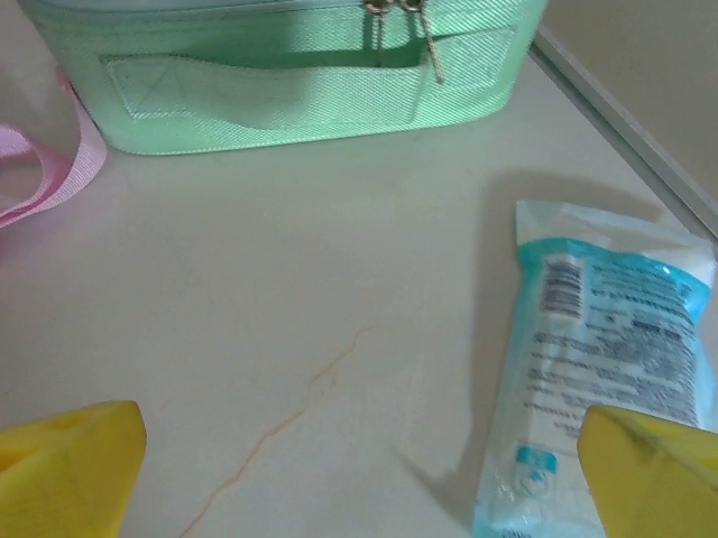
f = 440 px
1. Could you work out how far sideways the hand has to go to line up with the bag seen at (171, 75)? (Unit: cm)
left 8.6 centimeters
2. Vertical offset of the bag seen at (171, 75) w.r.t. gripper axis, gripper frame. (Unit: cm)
up 6.2 centimeters
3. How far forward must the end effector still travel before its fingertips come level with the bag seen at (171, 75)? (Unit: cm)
14.4 centimeters
